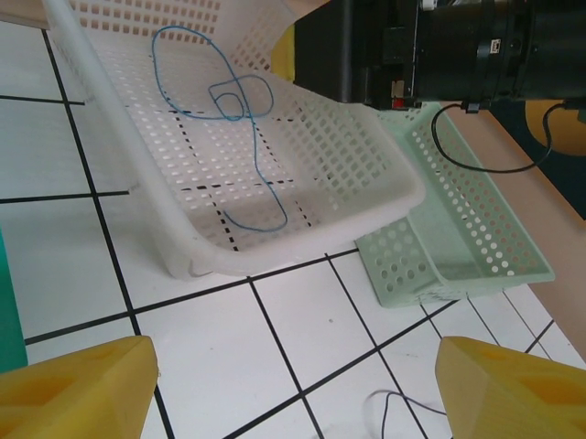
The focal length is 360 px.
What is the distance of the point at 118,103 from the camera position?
201 mm

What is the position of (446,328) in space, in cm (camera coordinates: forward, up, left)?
(41.5, -12.4, -17.9)

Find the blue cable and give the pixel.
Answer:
[255,140]

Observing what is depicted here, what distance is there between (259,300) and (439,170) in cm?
42.1

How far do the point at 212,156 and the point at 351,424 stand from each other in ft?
0.892

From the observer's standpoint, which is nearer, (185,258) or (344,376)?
(185,258)

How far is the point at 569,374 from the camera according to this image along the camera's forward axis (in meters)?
0.071

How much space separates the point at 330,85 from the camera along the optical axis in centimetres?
21.8

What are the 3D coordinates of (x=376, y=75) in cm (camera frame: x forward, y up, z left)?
(21.9, 8.9, -5.2)

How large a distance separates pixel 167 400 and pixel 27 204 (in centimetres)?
16.5

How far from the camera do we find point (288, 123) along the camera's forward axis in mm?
423

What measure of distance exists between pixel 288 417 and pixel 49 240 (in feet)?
0.686

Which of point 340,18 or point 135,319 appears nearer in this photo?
point 340,18

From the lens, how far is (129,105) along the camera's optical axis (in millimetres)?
345

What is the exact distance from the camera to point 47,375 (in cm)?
7.2

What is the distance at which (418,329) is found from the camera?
0.389 meters

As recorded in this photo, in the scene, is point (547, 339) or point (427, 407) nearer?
point (427, 407)

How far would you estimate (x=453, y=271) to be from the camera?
488 mm
